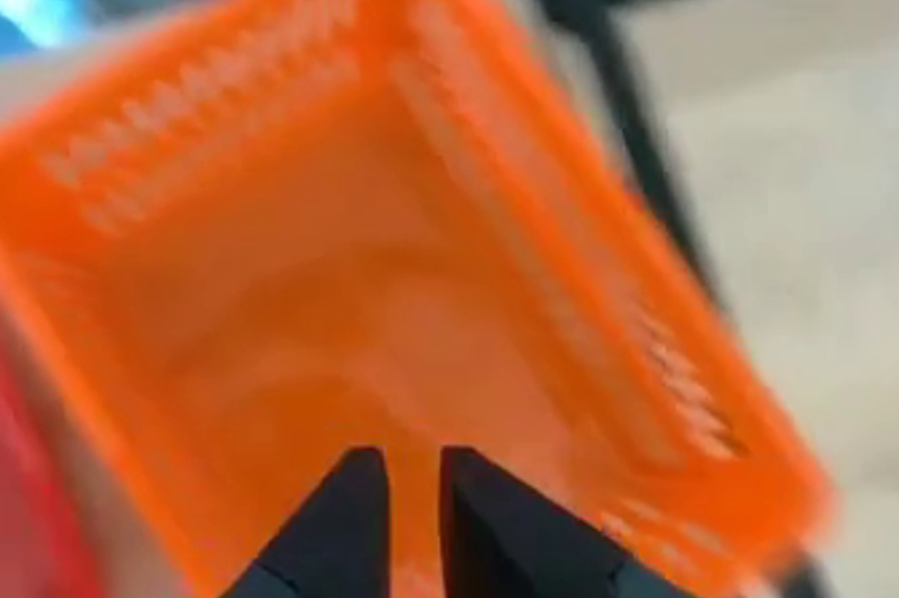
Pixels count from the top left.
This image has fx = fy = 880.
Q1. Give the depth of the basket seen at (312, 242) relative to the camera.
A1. About 23.4cm

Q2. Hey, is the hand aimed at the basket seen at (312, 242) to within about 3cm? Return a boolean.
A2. True

